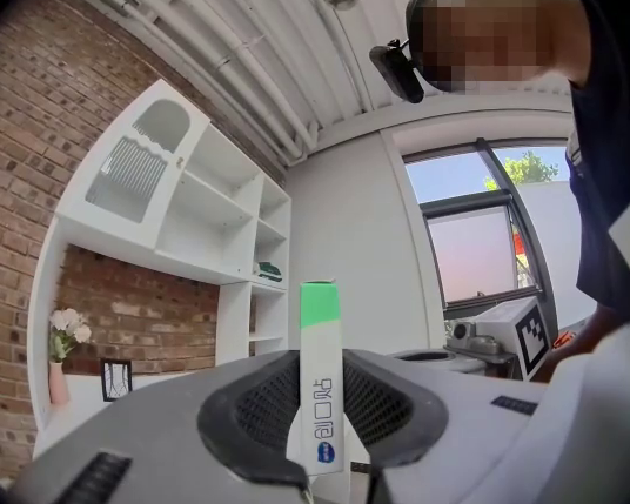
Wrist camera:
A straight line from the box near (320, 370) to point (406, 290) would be 107.6 centimetres long.
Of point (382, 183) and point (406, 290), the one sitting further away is point (382, 183).
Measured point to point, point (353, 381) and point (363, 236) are 122.3 centimetres apart.
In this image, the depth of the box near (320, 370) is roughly 8.9 centimetres.
